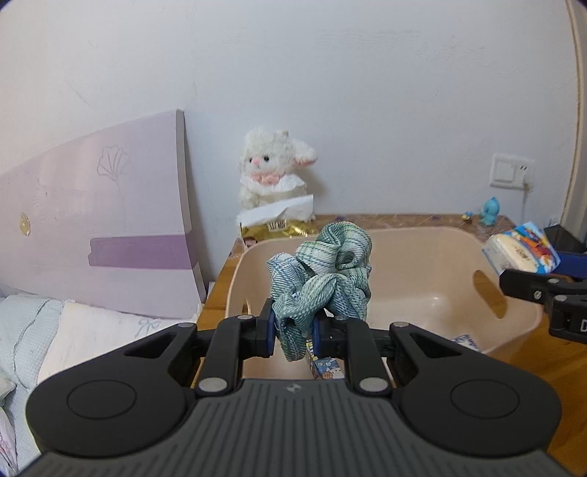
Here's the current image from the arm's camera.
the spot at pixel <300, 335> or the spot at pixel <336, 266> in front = spot at pixel <300, 335>
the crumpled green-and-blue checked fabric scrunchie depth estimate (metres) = 0.129
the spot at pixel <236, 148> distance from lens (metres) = 0.609
